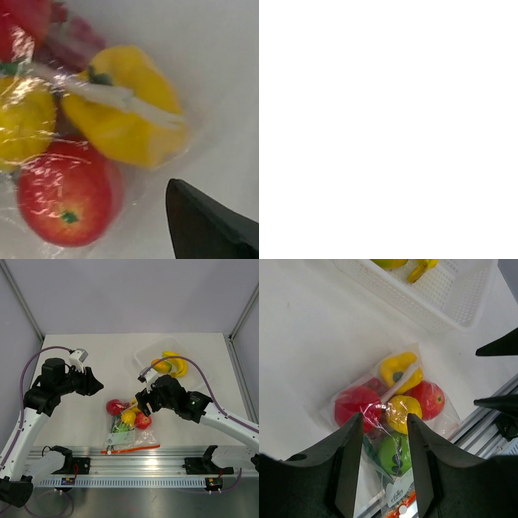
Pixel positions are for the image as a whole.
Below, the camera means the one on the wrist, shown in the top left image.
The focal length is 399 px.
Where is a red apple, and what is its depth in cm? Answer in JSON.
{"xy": [67, 193], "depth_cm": 26.3}
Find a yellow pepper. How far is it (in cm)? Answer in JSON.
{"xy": [131, 117], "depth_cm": 25.0}
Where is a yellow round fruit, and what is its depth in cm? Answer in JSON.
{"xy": [4, 120], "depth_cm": 25.6}
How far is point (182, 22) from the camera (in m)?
0.342
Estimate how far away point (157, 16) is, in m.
0.344
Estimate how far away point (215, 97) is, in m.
0.336
